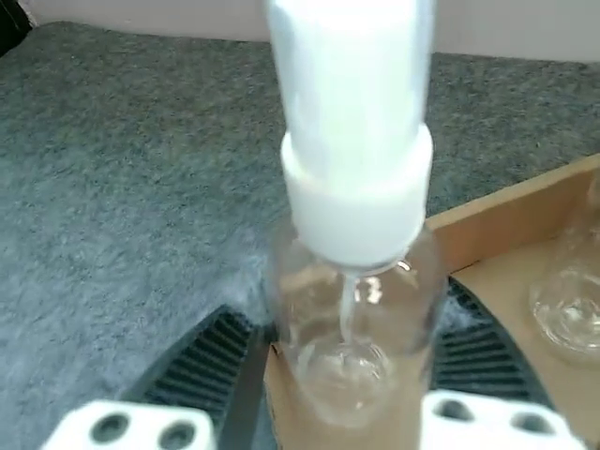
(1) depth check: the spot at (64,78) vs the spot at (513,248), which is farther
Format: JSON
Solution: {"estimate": "spot at (64,78)"}
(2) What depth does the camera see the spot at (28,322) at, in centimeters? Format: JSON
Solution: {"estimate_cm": 21.1}
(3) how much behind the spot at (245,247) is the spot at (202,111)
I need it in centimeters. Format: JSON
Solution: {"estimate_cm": 7.2}
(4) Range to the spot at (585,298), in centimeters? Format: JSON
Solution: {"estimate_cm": 17.1}
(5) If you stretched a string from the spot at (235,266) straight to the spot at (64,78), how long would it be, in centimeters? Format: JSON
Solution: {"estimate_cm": 25.1}
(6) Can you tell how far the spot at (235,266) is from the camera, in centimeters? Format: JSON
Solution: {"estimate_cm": 21.1}
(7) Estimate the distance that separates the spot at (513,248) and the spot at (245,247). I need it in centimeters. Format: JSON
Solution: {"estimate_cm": 12.6}
